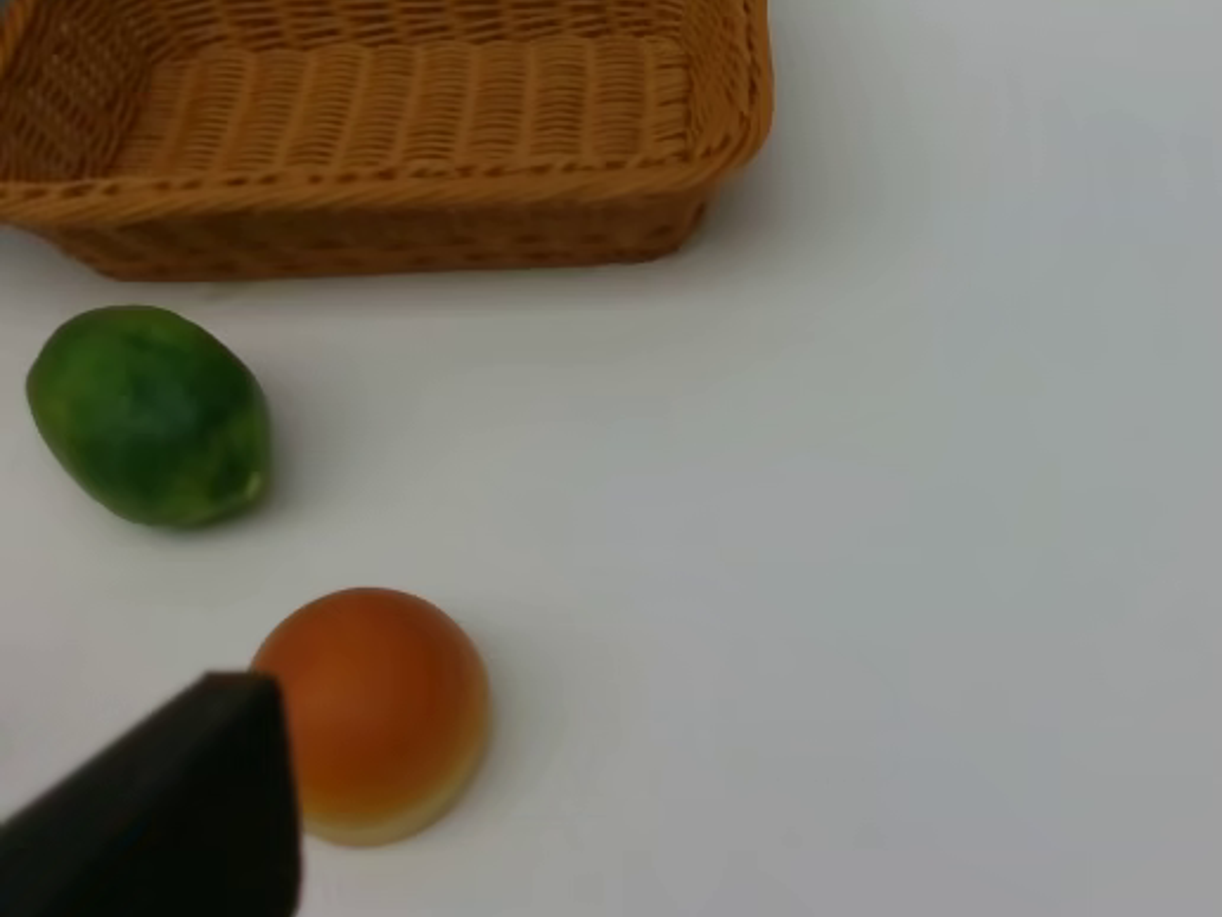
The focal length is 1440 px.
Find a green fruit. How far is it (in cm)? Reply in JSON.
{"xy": [150, 415], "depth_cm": 43.9}
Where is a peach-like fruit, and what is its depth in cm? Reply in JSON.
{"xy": [375, 709], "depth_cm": 37.6}
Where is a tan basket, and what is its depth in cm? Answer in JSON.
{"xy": [391, 84], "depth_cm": 63.9}
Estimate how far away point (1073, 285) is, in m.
0.54
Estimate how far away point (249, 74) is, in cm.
64.5
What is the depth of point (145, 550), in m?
0.47
